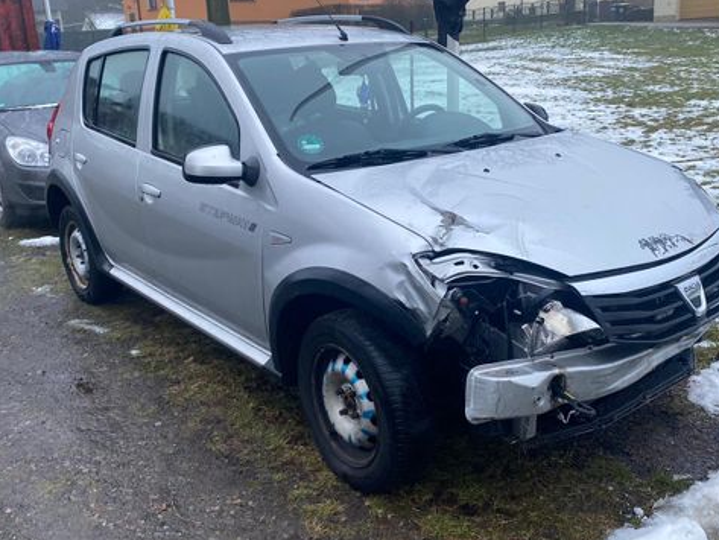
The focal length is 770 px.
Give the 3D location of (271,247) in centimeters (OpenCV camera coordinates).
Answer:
(-39, -10, 338)

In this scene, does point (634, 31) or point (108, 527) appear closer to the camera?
point (108, 527)

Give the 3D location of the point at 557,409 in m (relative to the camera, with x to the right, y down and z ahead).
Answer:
(0.73, 0.52, 2.88)

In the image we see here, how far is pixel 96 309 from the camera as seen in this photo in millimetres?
5583

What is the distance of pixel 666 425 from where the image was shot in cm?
367

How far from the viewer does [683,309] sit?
114 inches

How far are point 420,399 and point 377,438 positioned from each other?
30 centimetres

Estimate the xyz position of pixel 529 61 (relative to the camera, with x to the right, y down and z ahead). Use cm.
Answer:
(480, -587, 2174)

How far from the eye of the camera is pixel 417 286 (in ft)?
9.08

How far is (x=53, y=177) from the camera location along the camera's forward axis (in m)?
5.43

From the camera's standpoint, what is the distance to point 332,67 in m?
3.99

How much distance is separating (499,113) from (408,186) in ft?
4.45

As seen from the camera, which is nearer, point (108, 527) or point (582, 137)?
point (108, 527)

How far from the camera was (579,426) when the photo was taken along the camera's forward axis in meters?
2.88

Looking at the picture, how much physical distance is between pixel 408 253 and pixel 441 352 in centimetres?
39

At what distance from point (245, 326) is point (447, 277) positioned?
1368 millimetres

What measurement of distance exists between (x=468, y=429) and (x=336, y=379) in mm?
583

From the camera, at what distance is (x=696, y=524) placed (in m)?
2.97

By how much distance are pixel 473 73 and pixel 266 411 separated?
2.33 m

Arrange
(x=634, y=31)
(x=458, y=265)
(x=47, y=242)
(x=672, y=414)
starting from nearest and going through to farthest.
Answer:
1. (x=458, y=265)
2. (x=672, y=414)
3. (x=47, y=242)
4. (x=634, y=31)

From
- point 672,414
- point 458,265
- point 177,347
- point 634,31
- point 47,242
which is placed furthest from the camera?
point 634,31

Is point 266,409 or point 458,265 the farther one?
point 266,409

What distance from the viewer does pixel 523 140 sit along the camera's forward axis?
3.96 m
